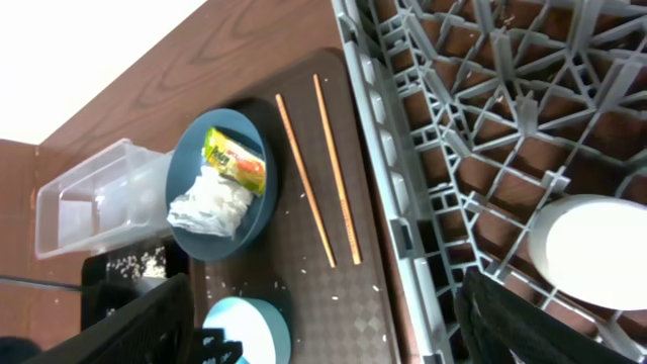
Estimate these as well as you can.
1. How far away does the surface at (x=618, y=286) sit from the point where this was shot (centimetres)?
Approx. 16.7 centimetres.
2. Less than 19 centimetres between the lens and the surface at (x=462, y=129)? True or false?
False.
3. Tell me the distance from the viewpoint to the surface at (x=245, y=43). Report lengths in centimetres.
Approx. 51.0 centimetres.
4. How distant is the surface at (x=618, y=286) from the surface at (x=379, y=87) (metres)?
Approx. 0.220 metres.
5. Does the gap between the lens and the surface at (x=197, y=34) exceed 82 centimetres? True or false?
False.
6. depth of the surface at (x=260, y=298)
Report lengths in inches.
Approx. 16.8 inches.
